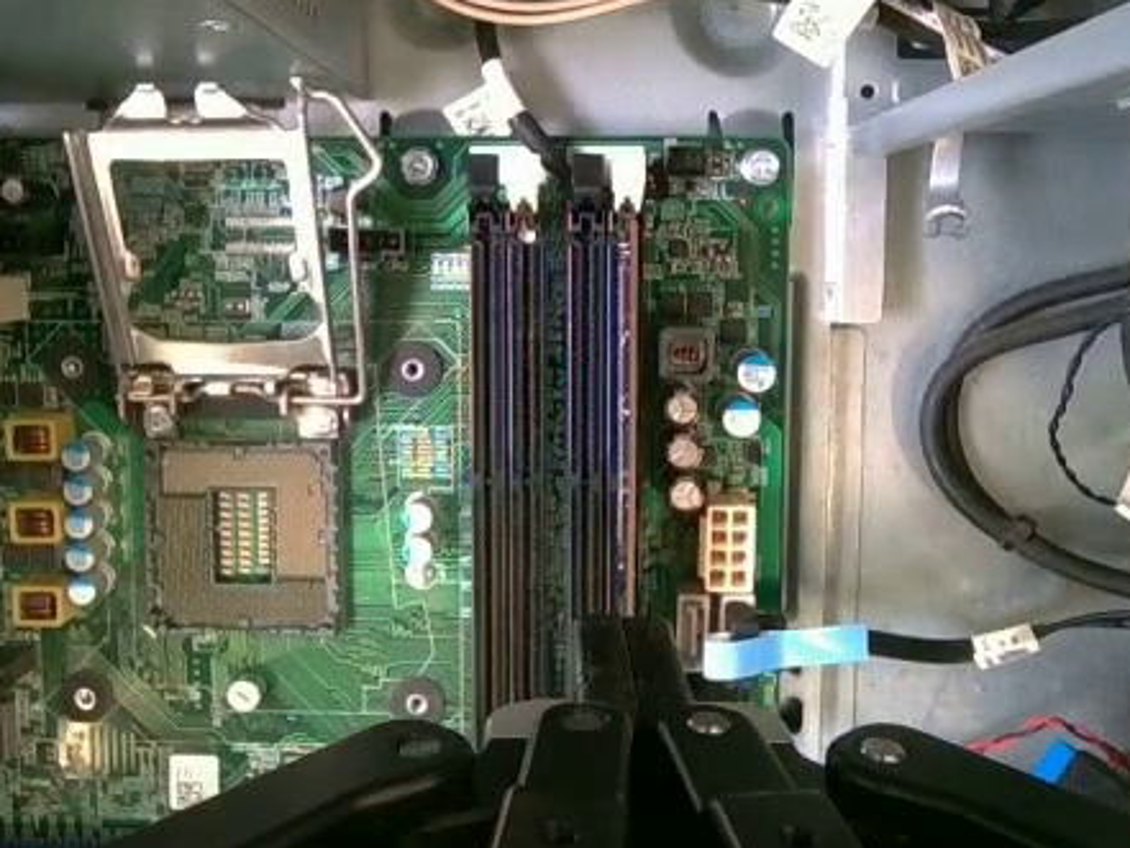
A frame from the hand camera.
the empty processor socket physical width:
1.6 in
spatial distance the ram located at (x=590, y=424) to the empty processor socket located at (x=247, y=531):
3.1 in
